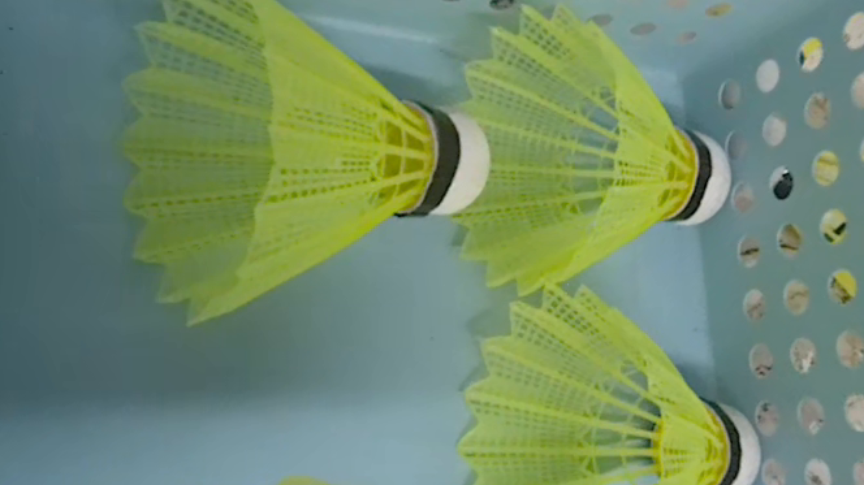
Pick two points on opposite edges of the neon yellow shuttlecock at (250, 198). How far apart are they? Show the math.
Physical span ≈ 5.9 cm
Edges: (186, 302), (342, 54)
Span in pixels = √((342 - 186)² + (302 - 54)²) = 293 px
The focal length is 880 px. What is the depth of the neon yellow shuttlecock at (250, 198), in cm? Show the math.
Depth = focal length × physical span / span in pixels = 880 × 5.9 / 293 = 17.7 cm
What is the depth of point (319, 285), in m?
0.21
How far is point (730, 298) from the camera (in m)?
0.25
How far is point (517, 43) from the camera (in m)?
0.22
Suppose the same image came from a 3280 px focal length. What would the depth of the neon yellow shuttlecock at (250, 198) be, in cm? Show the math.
Depth = focal length × physical span / span in pixels = 3280 × 5.9 / 293 = 66.0 cm
